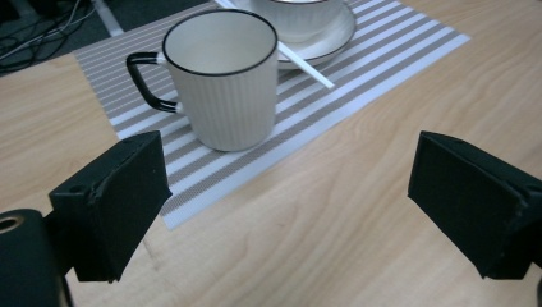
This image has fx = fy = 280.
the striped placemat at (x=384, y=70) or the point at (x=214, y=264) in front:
The point at (x=214, y=264).
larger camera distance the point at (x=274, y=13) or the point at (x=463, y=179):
The point at (x=274, y=13).
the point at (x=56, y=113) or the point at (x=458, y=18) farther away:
The point at (x=458, y=18).
